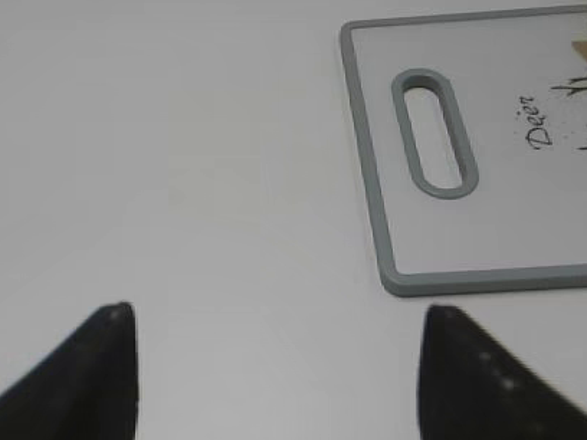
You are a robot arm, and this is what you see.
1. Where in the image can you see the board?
(x=520, y=275)
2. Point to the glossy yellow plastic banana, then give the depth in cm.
The camera can't see the glossy yellow plastic banana from here.
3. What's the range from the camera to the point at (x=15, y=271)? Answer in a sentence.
The point at (x=15, y=271) lies at roughly 40.0 cm from the camera.
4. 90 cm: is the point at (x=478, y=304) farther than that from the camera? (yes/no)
No
